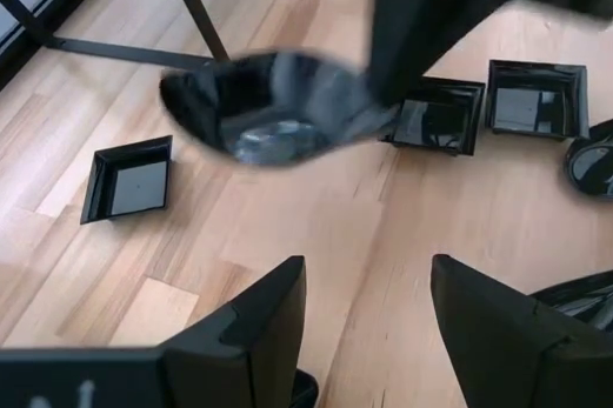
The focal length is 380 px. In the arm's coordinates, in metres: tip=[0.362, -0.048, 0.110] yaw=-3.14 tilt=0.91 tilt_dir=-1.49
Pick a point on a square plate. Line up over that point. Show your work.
Square plate: at (128, 180)
Where the gripper would land: (379, 356)
Gap right in the picture: about -0.179 m
Gap up in the picture: about 0.126 m
Picture right, in the arm's axes = (cos(yaw), sin(yaw)) = (cos(-3.14), sin(-3.14)) = (-1.000, -0.002)
Picture up, in the arm's axes = (-sin(yaw), cos(yaw)) = (0.002, -1.000)
Move = gap right * picture right + gap up * picture up = -0.179 * (-1.000, -0.002) + 0.126 * (0.002, -1.000) = (0.179, -0.126) m
Goal = tip + move = (0.362, -0.048) + (0.179, -0.126) = (0.541, -0.174) m
Distance to move = sqrt(0.179^2 + (-0.126)^2) = 0.219 m
Lined up already (within 0.02 m)? 0.219 >= 0.02, so no
